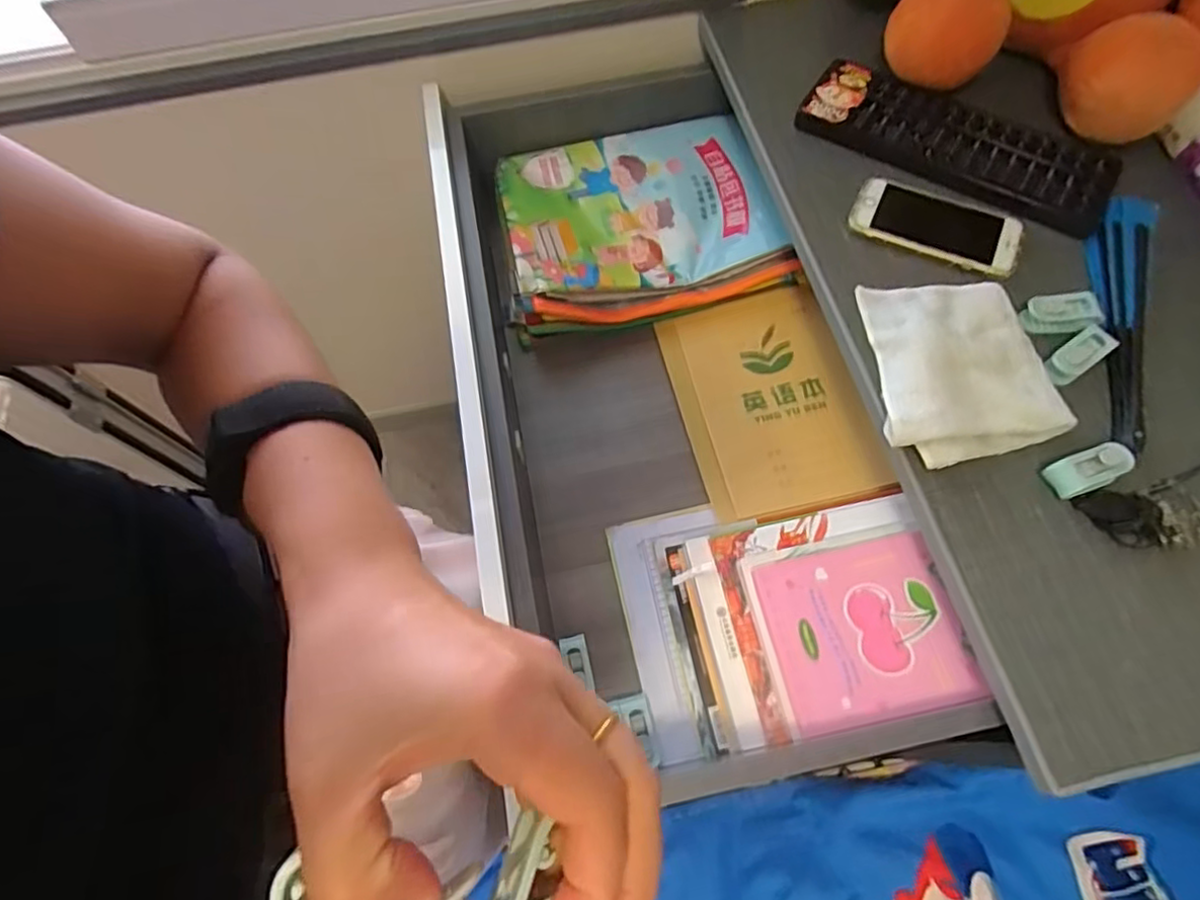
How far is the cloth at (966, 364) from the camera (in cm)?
50.1
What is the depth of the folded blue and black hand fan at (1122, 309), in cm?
51.7
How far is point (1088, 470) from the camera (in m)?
0.449
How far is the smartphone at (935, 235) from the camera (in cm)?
57.1
